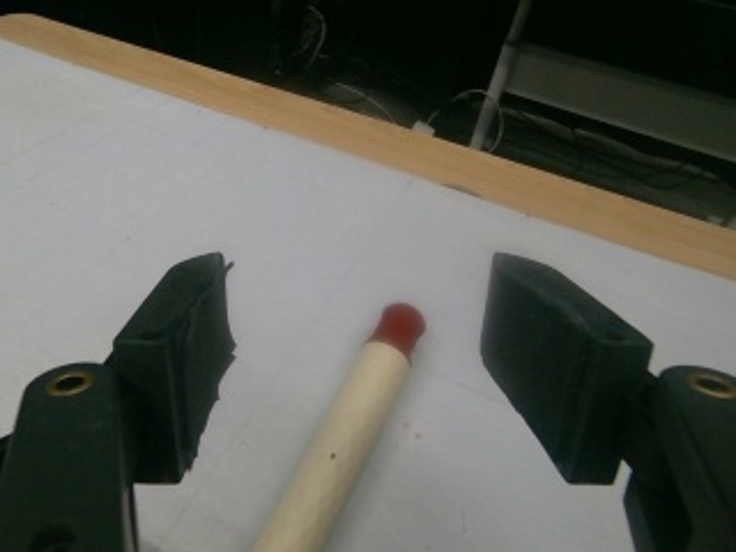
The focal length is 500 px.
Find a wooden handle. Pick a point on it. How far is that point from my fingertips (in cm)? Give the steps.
Where the fingertips would meet: pixel (356, 304), depth ≈ 11.2 cm
Wooden handle: pixel (348, 438), depth ≈ 18.5 cm
Ahead = object depth − fingertip depth = 18.5 − 11.2 = 7.3 cm
Right of the fingertips ≈ 0.3 cm
Down from the fingertips ≈ 5.4 cm
Total distance = √(ahead² + right² + down²) = √(7.3² + 0.3² + 5.4²) = 9.1 cm
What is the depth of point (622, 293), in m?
0.28
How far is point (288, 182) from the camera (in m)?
0.34
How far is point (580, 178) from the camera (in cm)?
166.4
